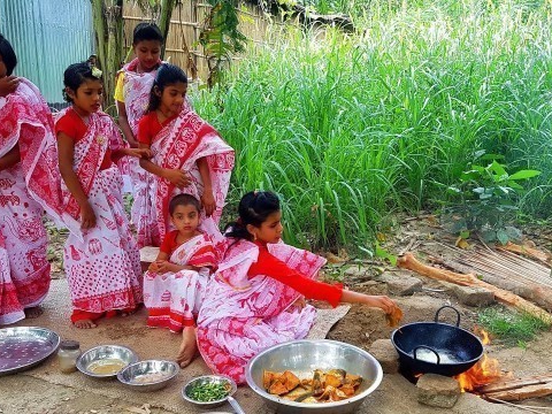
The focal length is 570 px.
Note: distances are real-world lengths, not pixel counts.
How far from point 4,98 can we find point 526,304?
3.50 m

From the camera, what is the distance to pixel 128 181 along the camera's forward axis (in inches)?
172

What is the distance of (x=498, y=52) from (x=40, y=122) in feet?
15.7

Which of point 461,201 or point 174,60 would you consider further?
point 174,60

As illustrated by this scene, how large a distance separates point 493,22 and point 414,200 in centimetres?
300

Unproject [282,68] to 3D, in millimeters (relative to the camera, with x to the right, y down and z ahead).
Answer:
(70, -1538, 6346)

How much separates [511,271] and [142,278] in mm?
2599

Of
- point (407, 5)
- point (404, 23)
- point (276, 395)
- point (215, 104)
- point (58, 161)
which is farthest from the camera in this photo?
point (407, 5)

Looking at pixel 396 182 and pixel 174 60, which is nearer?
pixel 396 182

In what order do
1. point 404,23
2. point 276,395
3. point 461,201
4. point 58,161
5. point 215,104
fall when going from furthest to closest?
point 404,23, point 215,104, point 461,201, point 58,161, point 276,395

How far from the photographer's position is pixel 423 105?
5294 millimetres

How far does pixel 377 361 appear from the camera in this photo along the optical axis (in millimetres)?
2809

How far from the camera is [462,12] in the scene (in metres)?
7.46

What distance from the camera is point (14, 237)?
356 centimetres

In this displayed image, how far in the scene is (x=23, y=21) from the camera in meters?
7.57

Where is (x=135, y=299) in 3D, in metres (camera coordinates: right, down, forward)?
(-0.93, 0.61, 3.76)

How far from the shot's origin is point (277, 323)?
10.4ft

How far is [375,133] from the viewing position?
4.73m

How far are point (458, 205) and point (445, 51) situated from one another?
2360mm

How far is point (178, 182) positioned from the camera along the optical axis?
3.58 m

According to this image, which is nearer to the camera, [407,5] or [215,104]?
[215,104]

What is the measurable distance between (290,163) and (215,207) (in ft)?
3.79

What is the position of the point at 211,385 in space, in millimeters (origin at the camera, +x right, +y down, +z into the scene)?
(-318, 876, 2793)
